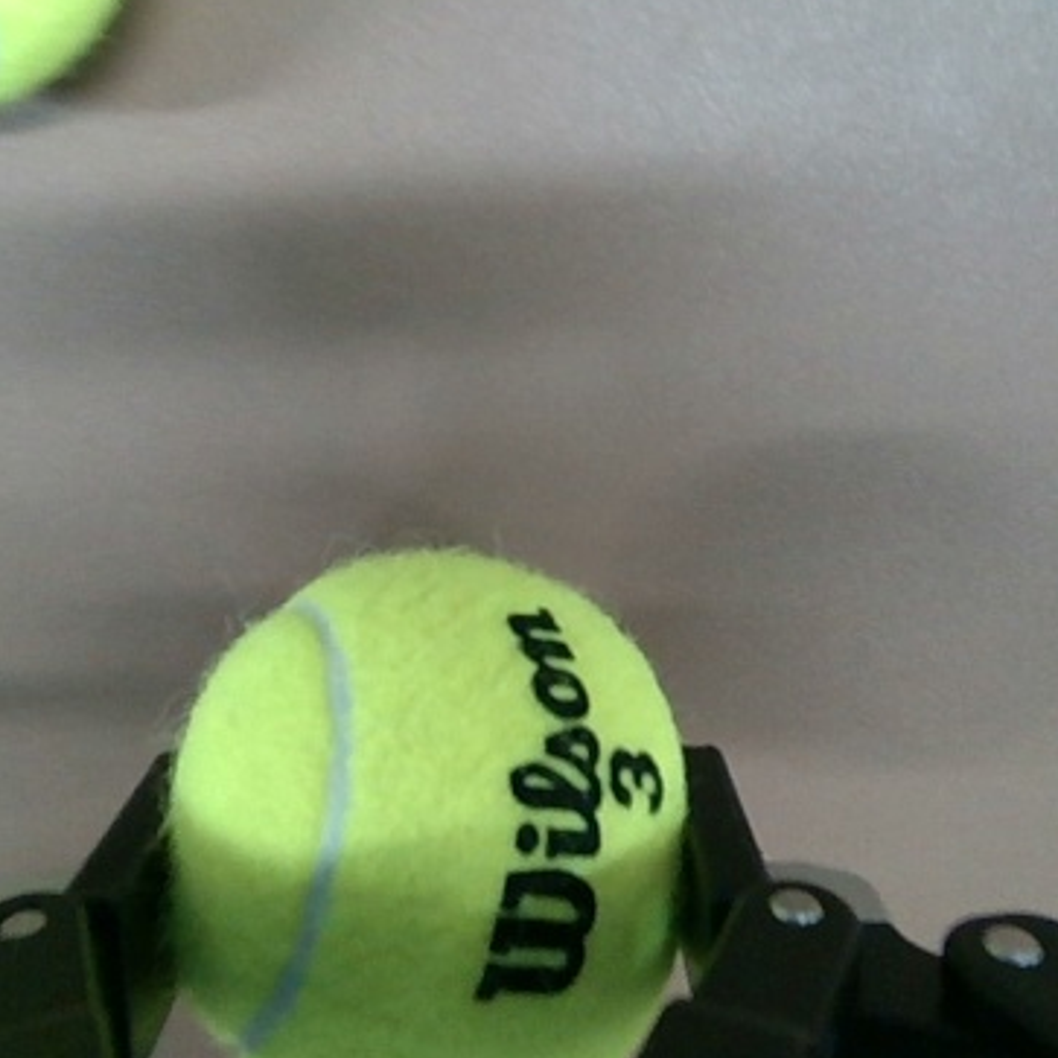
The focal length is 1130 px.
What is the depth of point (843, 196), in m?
0.202
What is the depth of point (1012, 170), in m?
0.198
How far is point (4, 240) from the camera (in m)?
0.219
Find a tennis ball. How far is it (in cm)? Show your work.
Location: (426, 782)
Edge pixels: (170, 816), (683, 816)
Apparent size = 683 - 170 = 513 px
Actual size: about 5.7 cm
Distance from the camera = focal length * actual size / apparent size = 1130 * 5.7 / 513 = 12.6 cm
